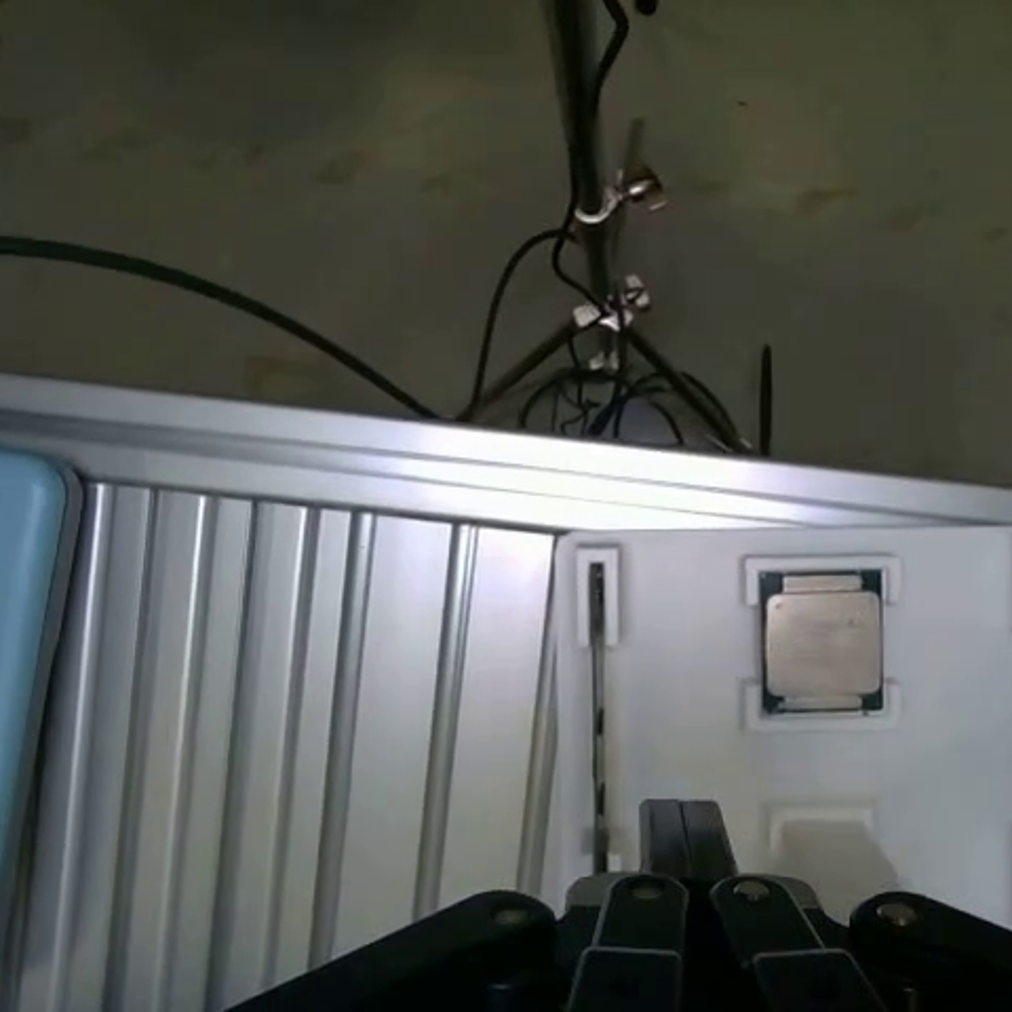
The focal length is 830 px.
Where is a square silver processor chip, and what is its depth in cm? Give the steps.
Position in the image: (825, 654)
Edges: (824, 593), (824, 709)
Apparent size = 709 - 593 = 116 px
True size ≈ 4.3 cm
Depth = focal length · true size / apparent size = 830 · 4.3 / 116 = 30.8 cm
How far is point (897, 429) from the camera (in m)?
1.163
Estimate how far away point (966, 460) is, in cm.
116.4
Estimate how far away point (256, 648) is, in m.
0.318
